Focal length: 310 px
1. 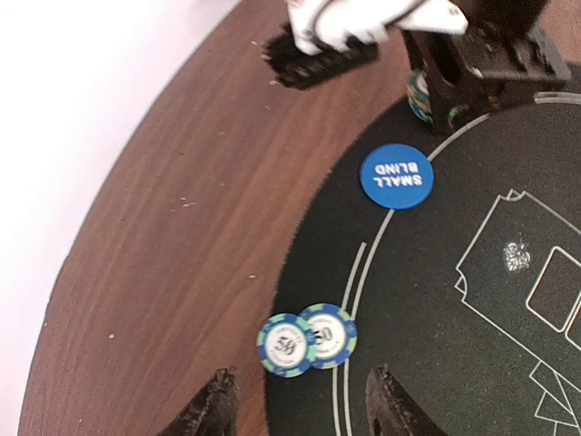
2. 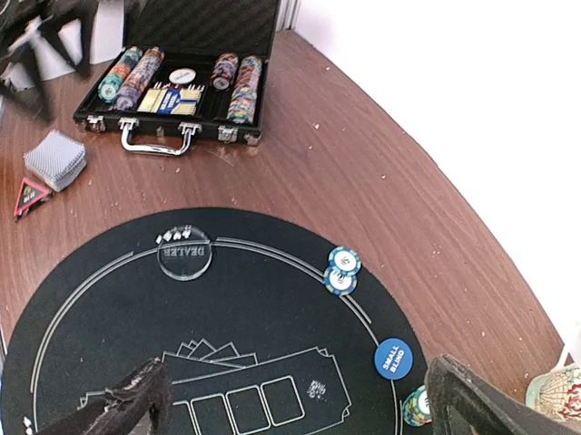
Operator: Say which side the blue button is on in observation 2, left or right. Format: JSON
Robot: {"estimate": "right"}
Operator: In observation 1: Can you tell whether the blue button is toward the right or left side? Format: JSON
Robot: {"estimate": "right"}
